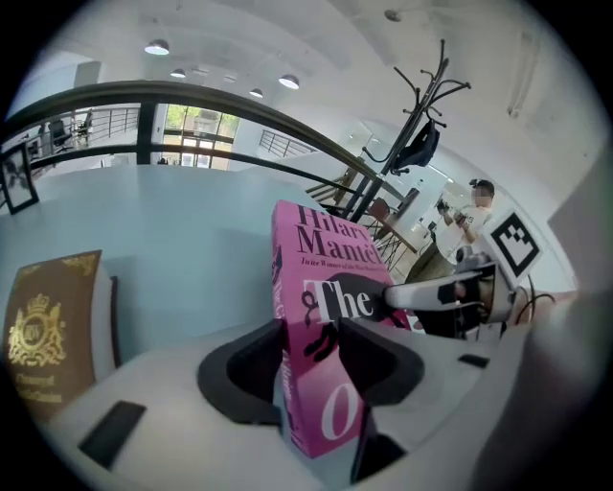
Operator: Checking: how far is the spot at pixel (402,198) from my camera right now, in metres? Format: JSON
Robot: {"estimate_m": 1.908}
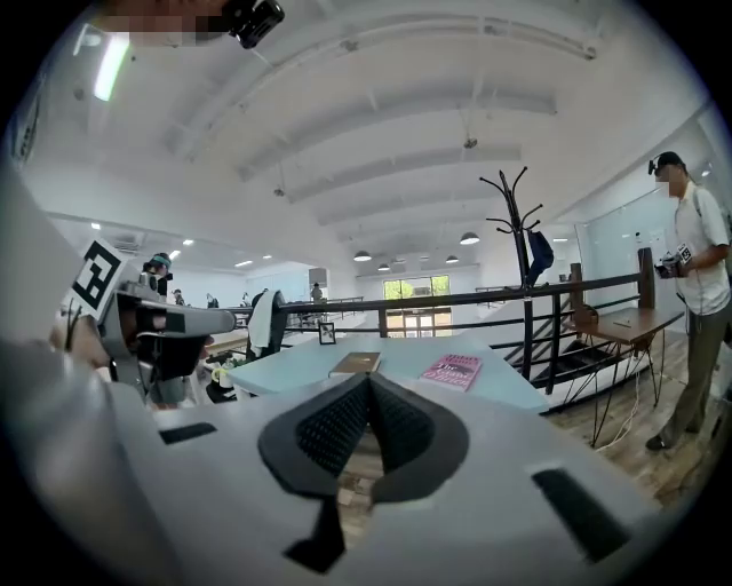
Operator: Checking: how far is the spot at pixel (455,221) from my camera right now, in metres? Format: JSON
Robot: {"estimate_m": 5.225}
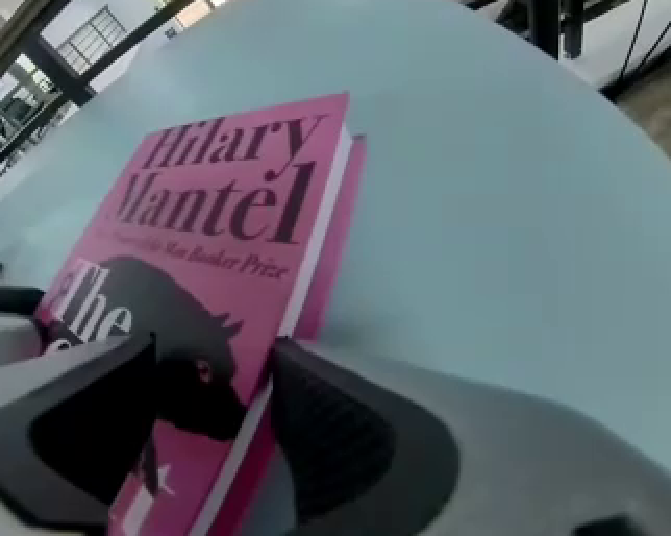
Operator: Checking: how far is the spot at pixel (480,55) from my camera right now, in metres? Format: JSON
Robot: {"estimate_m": 0.164}
